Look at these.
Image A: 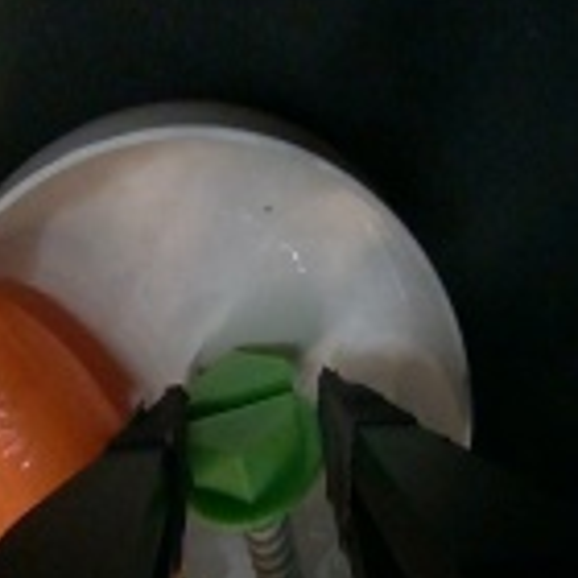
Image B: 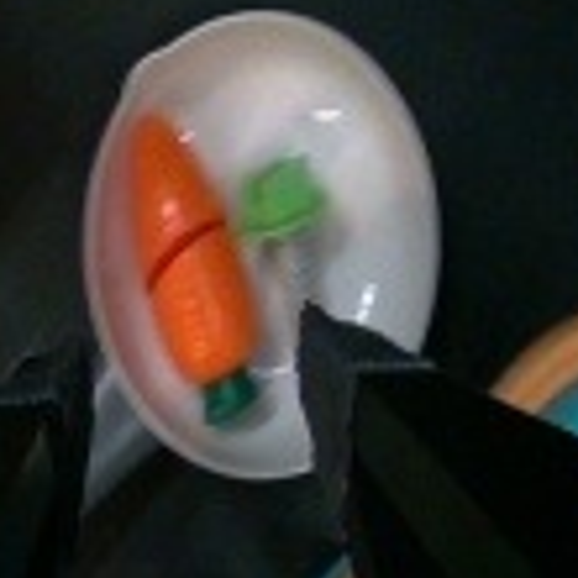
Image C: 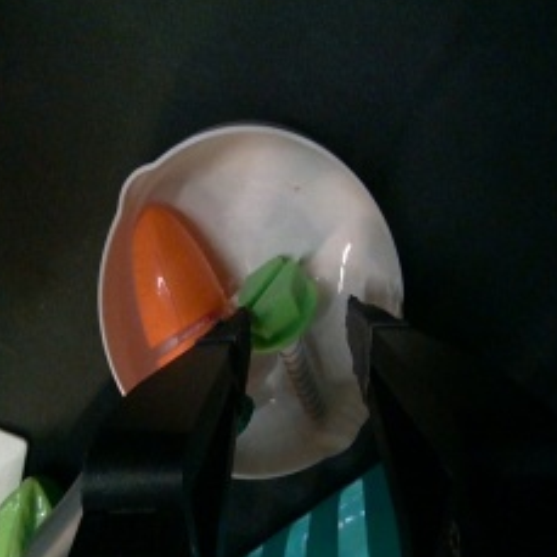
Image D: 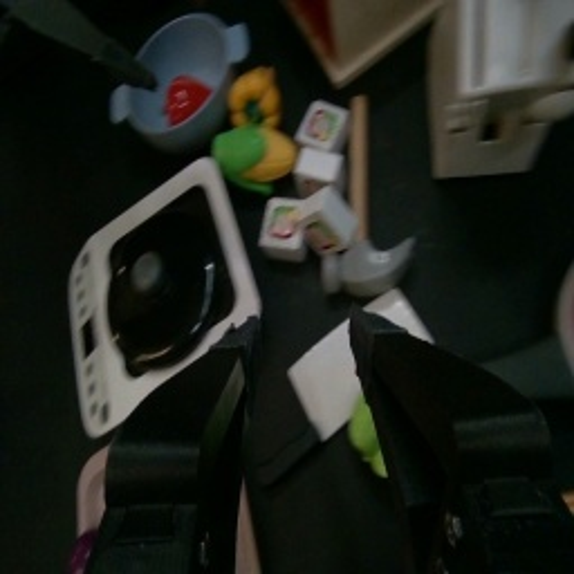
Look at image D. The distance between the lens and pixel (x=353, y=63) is 37.6 cm.
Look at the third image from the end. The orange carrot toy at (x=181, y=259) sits 27.1 cm from the camera.
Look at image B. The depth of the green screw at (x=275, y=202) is 28.2 cm.
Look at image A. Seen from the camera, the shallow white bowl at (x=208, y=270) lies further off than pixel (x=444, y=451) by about 2.6 cm.
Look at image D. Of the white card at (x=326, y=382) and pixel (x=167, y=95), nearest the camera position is the white card at (x=326, y=382).
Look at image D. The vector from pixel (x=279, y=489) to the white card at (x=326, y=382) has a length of 7.2 cm.
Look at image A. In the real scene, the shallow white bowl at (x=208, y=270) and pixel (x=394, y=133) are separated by 4.3 cm, point to point.
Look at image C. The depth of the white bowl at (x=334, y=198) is 14.5 cm.
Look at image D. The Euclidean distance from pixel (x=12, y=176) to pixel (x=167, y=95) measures 26.5 cm.
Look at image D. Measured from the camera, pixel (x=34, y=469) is 32.9 cm away.
